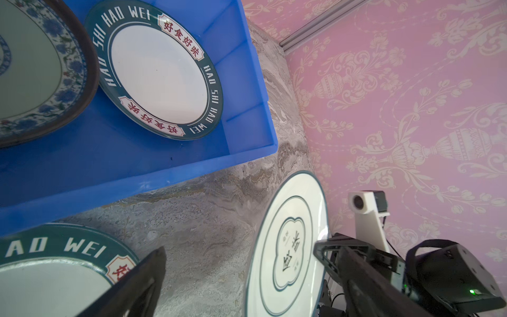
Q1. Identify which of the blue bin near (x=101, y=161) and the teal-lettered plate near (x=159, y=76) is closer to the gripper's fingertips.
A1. the blue bin

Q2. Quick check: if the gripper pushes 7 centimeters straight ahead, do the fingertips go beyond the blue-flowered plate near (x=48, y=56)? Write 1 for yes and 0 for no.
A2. 0

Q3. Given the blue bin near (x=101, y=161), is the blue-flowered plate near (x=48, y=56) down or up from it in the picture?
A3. up

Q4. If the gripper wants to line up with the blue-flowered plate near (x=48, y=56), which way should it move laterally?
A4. left

